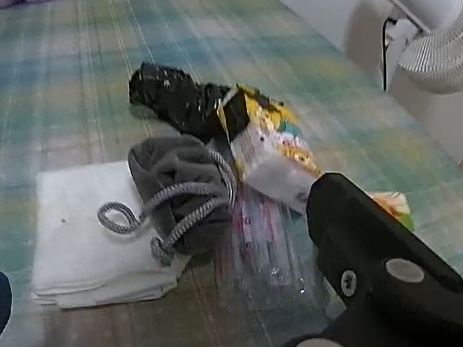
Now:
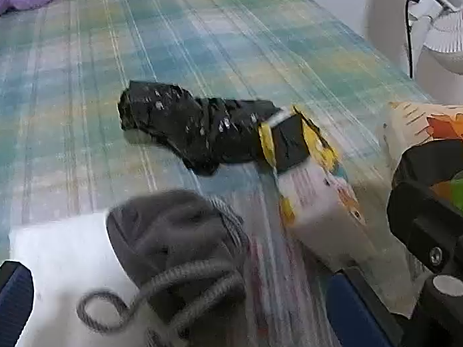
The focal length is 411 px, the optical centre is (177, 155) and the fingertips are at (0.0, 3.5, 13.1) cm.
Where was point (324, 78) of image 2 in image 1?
[302, 79]
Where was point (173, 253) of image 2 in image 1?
[179, 175]
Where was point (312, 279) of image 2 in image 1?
[284, 219]
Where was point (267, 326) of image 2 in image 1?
[248, 253]
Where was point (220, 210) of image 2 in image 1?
[216, 159]
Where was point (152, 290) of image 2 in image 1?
[160, 201]
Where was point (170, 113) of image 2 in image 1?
[174, 90]
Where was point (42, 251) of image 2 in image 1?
[66, 188]
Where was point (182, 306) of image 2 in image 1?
[182, 218]
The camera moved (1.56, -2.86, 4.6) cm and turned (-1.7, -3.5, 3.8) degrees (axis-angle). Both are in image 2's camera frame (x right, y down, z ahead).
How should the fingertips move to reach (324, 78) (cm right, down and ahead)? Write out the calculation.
In image 1: (302, 79)
Lens distortion: large, but it has little effect on this depth
Corrected for the turn = (302, 79) rotated by (1.7, 3.5, -3.8) degrees = (325, 55)
Disparity in y = 55 − 78 = -23 px
Pixels from centre = 55 − 155 = -100 px
Depth = (focal length × move down − pixels from centre × move ahead) ÷ disparity = (411 × (-2.86) − (-100) × 4.6) ÷ (-23) = (-1175.46 − (-460)) ÷ (-23) = -715.46 ÷ (-23) = 31.1 cm
Right of the camera ≈ 11.8 cm
Down from the camera ≈ -6.2 cm
Offset = (right, down, depth) − fingertips = (11.8, -6.2, 31.1) − (0.0, 3.5, 13.1) = (11.8, -9.7, 18.0) cm
Between the fingers? no
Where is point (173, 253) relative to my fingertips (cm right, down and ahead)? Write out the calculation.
In image 1: (179, 175)
Lens distortion: small
Corrected for the turn = (179, 175) rotated by (1.7, 3.5, -3.8) degrees = (205, 162)
Disparity in y = 162 − 253 = -91 px
Pixels from centre = 162 − 155 = 7 px
Depth = (focal length × move down − pixels from centre × move ahead) ÷ disparity = (411 × (-2.86) − 7 × 4.6) ÷ (-91) = (-1175.46 − 32.2) ÷ (-91) = -1207.66 ÷ (-91) = 13.3 cm
Right of the camera = (x − centre x) × depth ÷ focal length = (173 − 177) × 13.3 ÷ 411 = -0.1 cm
Down from the camera = (y − centre y) × depth ÷ focal length = (253 − 155) × 13.3 ÷ 411 = 3.2 cm
Offset = (right, down, depth) − fingertips = (-0.1, 3.2, 13.3) − (0.0, 3.5, 13.1) = (-0.1, -0.3, 0.2) cm
Between the fingers? yes
